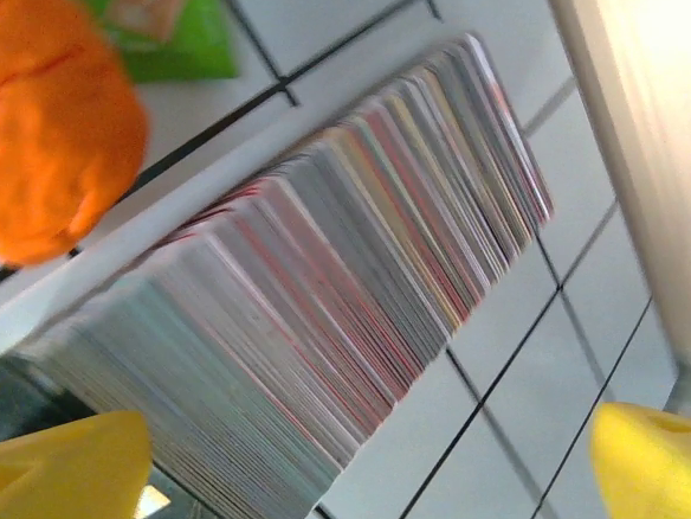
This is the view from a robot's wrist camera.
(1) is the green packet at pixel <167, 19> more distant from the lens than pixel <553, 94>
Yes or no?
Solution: no
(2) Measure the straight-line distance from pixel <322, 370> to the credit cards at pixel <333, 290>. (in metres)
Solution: 0.023 m
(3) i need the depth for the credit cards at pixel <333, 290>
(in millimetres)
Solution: 138 mm
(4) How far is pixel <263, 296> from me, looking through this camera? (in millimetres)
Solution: 126 mm
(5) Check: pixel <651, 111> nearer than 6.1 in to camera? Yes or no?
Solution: no
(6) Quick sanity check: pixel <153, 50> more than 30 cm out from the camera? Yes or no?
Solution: no
